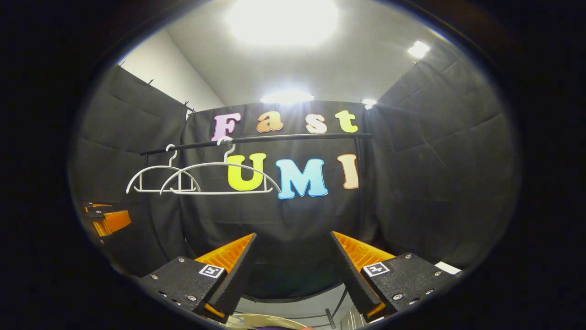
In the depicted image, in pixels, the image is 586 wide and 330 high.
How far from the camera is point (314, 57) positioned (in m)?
1.592

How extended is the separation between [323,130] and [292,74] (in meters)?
1.730

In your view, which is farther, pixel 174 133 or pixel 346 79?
pixel 346 79

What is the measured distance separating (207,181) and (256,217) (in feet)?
1.618

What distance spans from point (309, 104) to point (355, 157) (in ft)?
2.229

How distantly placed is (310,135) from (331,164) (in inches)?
25.07

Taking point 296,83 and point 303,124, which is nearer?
point 303,124

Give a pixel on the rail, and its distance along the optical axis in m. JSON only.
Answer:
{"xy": [257, 139], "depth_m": 0.417}

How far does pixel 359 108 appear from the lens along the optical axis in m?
1.209

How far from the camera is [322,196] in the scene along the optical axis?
92.4cm

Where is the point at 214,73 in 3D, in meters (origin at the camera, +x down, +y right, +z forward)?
(-1.839, -1.364, 1.706)

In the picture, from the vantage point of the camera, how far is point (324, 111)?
120.5cm

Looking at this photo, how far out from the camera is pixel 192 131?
111.0 centimetres

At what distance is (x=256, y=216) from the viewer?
0.852 meters

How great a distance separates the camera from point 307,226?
0.842m

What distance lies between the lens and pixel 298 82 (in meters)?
2.227

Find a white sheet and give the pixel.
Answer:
(447, 267)

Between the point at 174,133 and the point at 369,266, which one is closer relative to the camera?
the point at 369,266

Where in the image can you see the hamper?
(261, 317)

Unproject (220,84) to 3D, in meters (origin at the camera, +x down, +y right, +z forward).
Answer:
(-1.762, -1.366, 2.056)

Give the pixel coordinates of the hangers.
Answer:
(162,178)
